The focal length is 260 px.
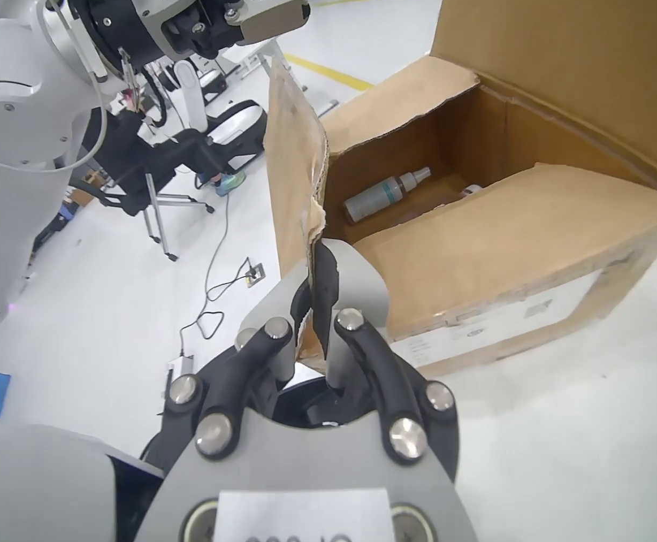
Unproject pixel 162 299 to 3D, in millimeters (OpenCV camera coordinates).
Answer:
(-1122, 193, 1669)

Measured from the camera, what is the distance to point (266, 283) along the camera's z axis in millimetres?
1347

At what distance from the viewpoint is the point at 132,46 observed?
0.165 meters

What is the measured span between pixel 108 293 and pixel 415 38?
3.309 m

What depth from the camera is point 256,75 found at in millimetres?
3330

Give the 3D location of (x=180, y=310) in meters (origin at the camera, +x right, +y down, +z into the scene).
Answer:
(-0.912, 0.244, 1.535)

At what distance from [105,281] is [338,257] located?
2.885 m

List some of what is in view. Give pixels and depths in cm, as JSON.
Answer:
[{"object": "spray bottle", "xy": [384, 193], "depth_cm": 35.9}]

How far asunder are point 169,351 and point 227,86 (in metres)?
4.049

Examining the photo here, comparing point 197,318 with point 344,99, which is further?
point 344,99

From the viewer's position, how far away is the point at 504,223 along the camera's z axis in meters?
0.176

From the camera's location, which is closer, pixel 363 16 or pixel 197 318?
pixel 197 318

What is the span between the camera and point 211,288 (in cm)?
151.9

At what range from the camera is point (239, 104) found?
1990 millimetres

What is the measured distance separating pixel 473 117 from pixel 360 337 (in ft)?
1.044

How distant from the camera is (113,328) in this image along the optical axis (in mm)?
1761

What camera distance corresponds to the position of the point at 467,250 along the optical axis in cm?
17.6

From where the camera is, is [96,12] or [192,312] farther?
[192,312]
